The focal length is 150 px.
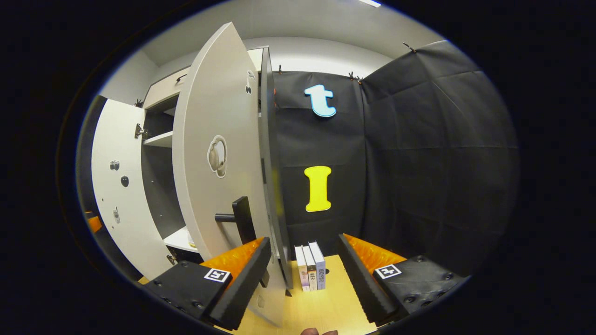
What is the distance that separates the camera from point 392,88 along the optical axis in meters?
0.641

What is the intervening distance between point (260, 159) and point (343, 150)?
74.1 centimetres

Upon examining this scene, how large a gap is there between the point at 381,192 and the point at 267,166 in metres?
0.813

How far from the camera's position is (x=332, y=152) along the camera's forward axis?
954mm

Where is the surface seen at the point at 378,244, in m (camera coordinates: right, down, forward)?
(0.558, 0.584, 0.827)

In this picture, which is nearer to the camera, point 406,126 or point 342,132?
point 406,126

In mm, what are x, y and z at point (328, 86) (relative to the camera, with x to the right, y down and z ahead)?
(217, -713, 930)

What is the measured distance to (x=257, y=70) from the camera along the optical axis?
33.4cm

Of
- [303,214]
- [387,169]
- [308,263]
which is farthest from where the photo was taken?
[303,214]

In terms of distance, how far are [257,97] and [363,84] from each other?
1.018 meters

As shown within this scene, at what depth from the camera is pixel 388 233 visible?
0.750m

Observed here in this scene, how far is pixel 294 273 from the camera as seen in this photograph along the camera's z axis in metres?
0.618

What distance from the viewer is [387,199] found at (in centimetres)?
79.9

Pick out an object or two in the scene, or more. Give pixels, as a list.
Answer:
- wooden floor [326, 303]

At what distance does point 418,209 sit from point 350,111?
0.846 metres

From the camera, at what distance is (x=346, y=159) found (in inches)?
38.36

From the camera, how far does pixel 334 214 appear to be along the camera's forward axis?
0.988 m

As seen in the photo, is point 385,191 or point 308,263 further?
point 385,191
